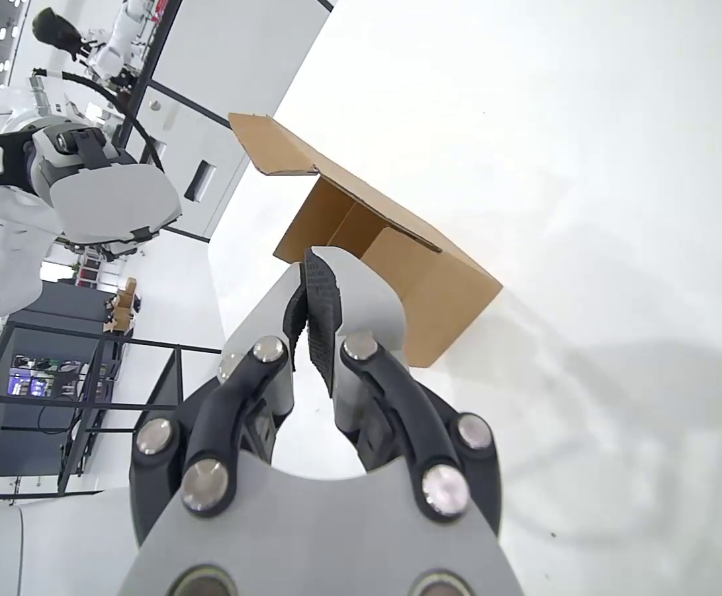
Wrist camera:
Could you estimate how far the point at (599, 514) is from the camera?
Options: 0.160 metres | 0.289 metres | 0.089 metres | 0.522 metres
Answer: 0.160 metres
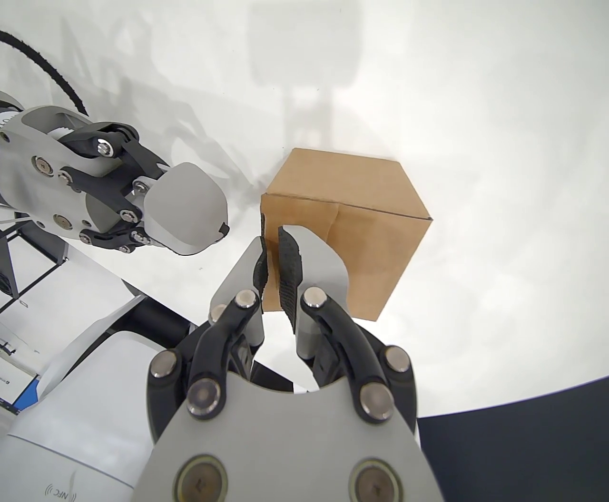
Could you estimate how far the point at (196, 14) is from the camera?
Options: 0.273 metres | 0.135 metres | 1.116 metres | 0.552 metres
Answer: 0.135 metres
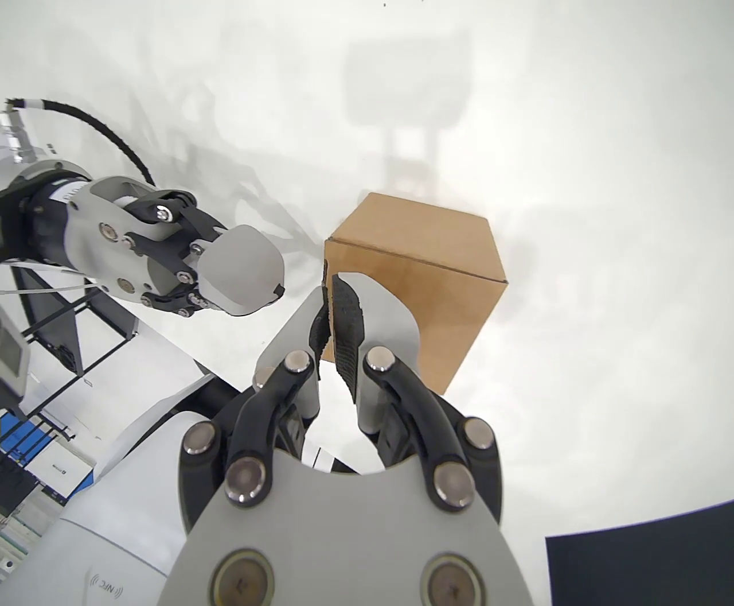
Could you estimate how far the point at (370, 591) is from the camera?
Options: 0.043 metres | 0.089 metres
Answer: 0.043 metres
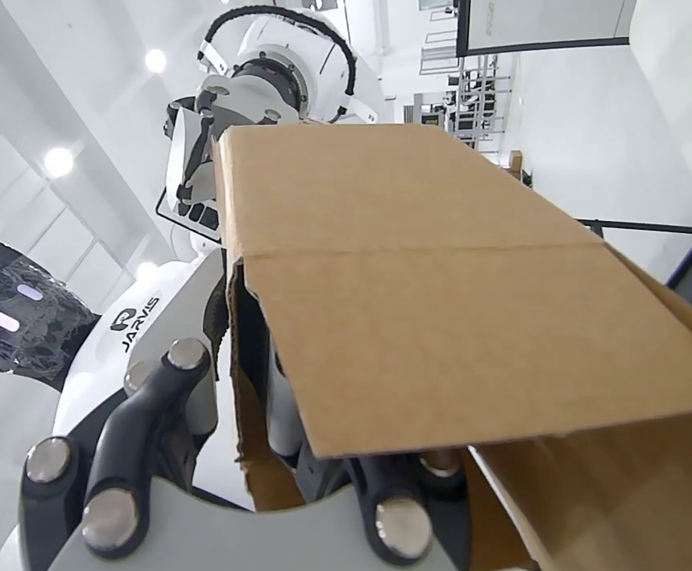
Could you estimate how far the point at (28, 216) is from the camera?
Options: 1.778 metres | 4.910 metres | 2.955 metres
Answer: 2.955 metres
